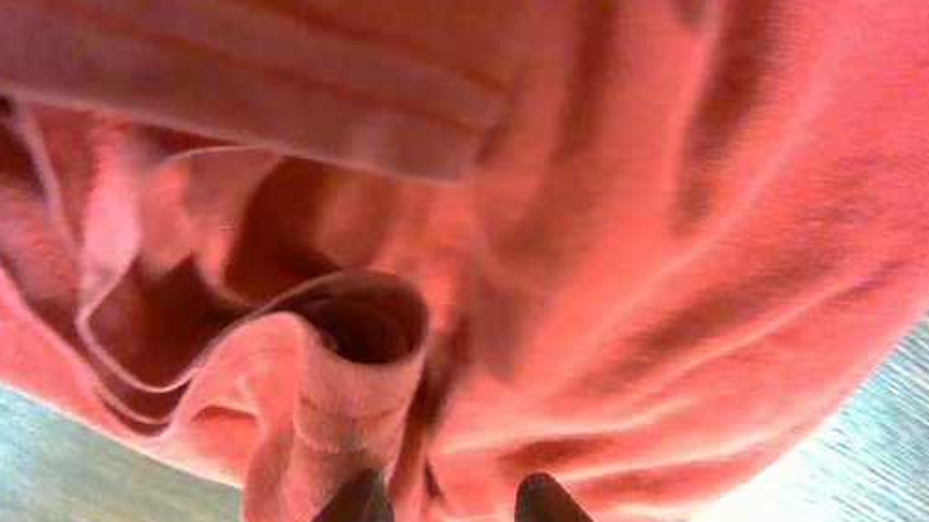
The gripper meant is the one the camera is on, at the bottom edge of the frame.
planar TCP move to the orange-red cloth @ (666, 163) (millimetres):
35 to the right; 49 up
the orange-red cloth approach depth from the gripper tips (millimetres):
24
